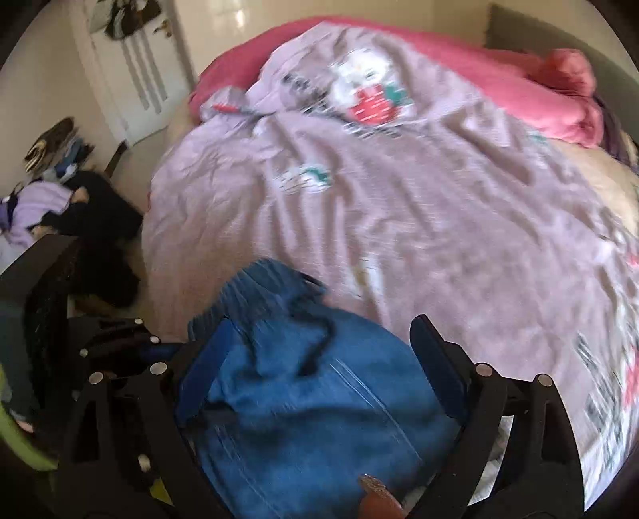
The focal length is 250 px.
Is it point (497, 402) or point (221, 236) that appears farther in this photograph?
point (221, 236)

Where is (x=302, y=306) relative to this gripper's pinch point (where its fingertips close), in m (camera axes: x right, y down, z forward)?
(-0.010, -0.009, 0.003)

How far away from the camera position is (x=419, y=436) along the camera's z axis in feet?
0.35

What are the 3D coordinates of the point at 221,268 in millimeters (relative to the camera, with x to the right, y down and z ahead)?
(-87, 13, 207)

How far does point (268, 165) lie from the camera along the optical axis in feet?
0.95

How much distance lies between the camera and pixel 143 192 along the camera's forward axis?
1256 mm

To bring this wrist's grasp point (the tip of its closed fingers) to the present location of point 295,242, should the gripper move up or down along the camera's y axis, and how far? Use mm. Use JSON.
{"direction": "up", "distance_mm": 47}

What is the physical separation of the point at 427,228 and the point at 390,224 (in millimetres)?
37

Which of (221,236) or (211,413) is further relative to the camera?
(221,236)

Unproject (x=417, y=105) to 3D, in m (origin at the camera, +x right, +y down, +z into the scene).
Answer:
(0.162, -0.245, 0.327)

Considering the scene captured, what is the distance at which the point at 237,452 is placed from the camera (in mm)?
107

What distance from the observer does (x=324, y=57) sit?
322 mm

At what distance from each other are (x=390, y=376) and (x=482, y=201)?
21.6cm

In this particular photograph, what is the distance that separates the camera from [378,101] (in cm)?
32.6

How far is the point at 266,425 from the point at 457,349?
0.12m

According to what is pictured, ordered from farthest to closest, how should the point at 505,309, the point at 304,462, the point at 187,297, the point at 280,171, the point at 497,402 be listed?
the point at 280,171, the point at 187,297, the point at 505,309, the point at 304,462, the point at 497,402

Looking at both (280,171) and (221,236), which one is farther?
(280,171)

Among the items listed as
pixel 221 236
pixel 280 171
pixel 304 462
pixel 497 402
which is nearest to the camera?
pixel 497 402

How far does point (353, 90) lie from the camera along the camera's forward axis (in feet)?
1.04

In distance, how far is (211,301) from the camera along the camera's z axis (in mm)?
190

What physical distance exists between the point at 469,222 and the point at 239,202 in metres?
0.24

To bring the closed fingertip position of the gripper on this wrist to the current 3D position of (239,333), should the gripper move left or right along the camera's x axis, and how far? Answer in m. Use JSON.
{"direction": "left", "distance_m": 0.046}

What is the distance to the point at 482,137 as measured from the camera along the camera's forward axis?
28.3 cm

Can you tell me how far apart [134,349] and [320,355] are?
0.14 metres

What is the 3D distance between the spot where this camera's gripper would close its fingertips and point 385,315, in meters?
0.07

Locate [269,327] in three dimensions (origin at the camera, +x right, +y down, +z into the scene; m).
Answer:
(-0.026, 0.039, 0.125)

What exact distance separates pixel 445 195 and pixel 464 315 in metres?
0.13
